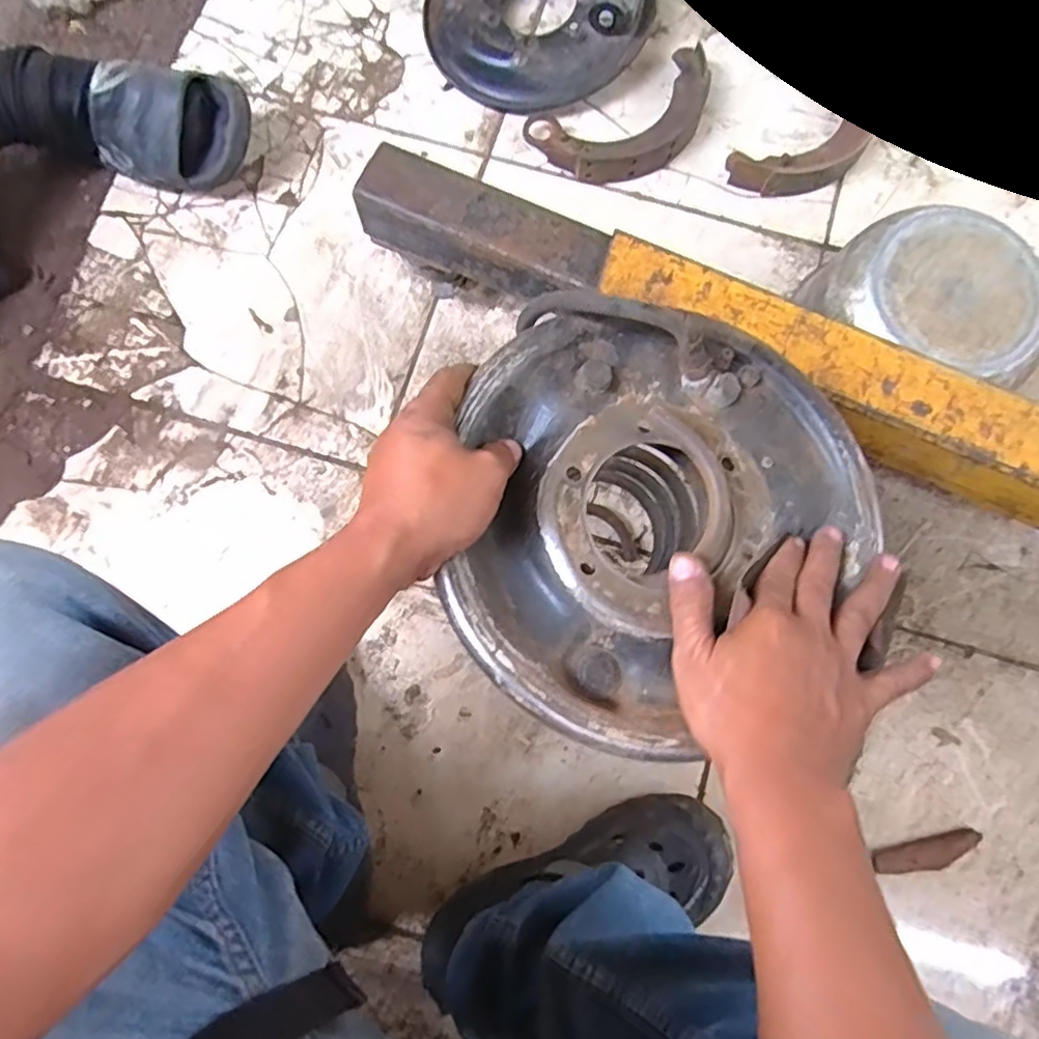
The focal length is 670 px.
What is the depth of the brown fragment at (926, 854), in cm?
64.0
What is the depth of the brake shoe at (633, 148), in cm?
78.5
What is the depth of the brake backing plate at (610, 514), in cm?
39.0
